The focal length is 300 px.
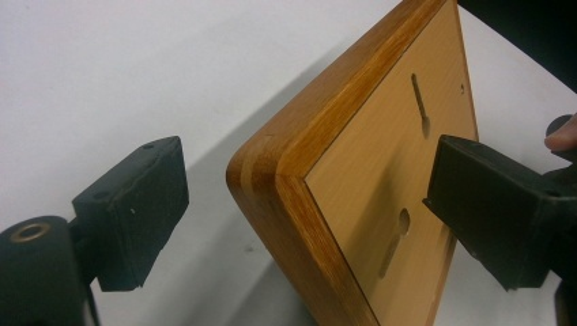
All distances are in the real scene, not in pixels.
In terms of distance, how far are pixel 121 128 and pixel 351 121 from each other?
11.9 cm

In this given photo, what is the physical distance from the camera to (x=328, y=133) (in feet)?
0.27

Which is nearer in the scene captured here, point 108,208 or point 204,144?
point 108,208

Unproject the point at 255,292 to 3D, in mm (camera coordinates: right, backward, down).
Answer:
(-15, -131, 58)

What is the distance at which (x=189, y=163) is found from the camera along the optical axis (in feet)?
0.49

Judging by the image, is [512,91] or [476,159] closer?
[476,159]

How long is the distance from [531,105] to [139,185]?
0.39 meters

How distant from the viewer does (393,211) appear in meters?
0.11

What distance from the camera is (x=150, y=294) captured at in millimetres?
117

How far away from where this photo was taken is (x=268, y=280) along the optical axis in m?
0.14

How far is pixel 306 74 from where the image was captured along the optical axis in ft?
0.70

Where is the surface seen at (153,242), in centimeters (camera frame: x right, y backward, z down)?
(-3.5, -7.5, 2.0)

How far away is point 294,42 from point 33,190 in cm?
18.6

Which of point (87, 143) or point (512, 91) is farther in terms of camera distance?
point (512, 91)

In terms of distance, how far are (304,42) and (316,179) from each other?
0.610ft

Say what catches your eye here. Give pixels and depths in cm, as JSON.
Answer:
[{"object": "wooden board", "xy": [370, 163], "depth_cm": 9.5}]

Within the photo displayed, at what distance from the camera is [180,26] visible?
0.20 m

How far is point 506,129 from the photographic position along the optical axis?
0.27 meters
